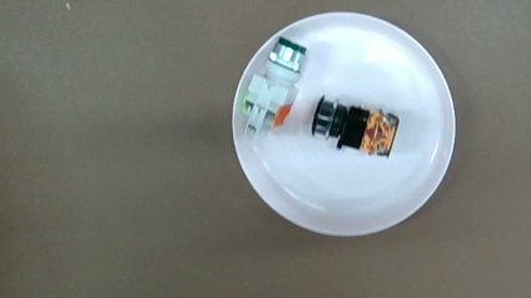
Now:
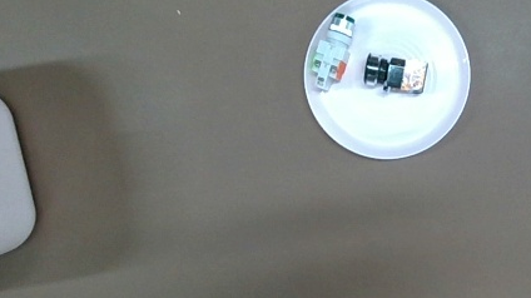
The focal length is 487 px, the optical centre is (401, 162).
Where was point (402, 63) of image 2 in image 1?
[364, 115]
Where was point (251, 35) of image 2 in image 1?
[163, 55]
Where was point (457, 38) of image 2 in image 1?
[440, 82]
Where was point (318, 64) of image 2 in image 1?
[250, 107]
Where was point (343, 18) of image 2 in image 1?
[289, 45]
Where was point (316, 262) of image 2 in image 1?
out of view
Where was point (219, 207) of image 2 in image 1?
[122, 273]
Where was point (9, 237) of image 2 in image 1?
out of view
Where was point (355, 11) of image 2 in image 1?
[305, 35]
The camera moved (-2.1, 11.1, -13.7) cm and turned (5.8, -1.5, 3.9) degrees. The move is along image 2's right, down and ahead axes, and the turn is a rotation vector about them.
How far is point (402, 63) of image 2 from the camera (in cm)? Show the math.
Match in image 1: (364, 115)
Lens distortion: small
With the camera's turn undone = (364, 115) rotated by (-5.8, 1.5, -3.9) degrees = (376, 167)
Parallax in y = 167 - 63 = 104 px
Pixels from centre = 167 - 162 = 5 px
Depth = (focal length * move down - pixels from centre * move ahead) / parallax = (487 * 11.1 - 5 * (-13.7)) / 104 = (5405.7 - (-68.5)) / 104 = 5474.2 / 104 = 52.6 cm
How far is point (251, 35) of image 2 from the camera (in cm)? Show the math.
Match in image 1: (163, 55)
Lens distortion: small
With the camera's turn undone = (163, 55) rotated by (-5.8, 1.5, -3.9) degrees = (177, 122)
Parallax in y = 122 - 35 = 87 px
Pixels from centre = 122 - 162 = -40 px
Depth = (focal length * move down - pixels from centre * move ahead) / parallax = (487 * 11.1 - (-40) * (-13.7)) / 87 = (5405.7 - 548) / 87 = 4857.7 / 87 = 55.8 cm
